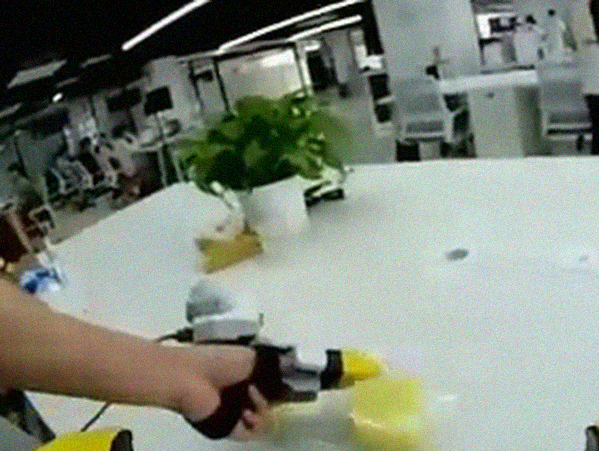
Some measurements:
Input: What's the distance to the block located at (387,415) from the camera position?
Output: 371 mm.
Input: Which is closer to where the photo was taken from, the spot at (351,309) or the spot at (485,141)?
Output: The spot at (351,309).
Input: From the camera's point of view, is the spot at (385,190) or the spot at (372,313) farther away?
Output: The spot at (385,190).
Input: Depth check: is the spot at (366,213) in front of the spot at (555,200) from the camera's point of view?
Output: No.
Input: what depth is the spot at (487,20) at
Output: 5385 mm.
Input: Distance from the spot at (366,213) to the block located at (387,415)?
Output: 673 mm.
